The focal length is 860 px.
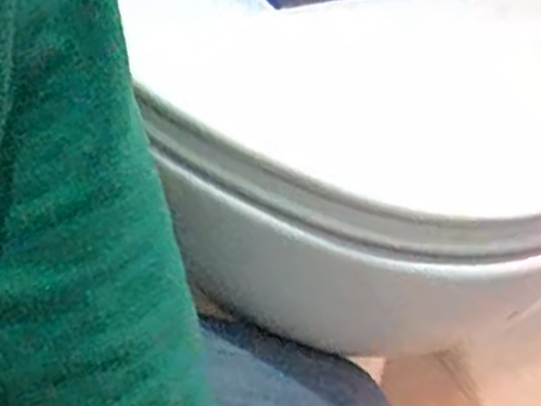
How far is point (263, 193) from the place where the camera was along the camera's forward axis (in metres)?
0.40

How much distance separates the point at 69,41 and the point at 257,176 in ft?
0.44

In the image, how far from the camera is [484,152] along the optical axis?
0.56 m

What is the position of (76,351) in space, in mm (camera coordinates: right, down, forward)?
(-71, 54, 314)

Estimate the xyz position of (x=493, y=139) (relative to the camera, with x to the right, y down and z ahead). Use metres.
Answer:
(0.139, -0.040, 0.552)

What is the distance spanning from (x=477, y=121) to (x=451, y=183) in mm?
43

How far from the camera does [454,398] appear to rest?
33.03 inches

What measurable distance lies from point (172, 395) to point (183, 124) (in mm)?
137

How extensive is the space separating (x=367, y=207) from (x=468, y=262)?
0.178 feet

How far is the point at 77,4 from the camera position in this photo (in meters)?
0.28

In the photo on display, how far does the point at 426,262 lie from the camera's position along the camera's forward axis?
0.39m

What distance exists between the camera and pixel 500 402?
0.83m

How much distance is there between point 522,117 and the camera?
0.54 meters

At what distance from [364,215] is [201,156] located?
0.274 feet

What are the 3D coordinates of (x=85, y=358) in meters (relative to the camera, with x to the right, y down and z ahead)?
(-0.068, 0.057, 0.315)

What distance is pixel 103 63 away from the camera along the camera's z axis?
29.5 cm

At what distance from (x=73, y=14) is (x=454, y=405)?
2.134ft

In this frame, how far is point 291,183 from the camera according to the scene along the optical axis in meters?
0.39
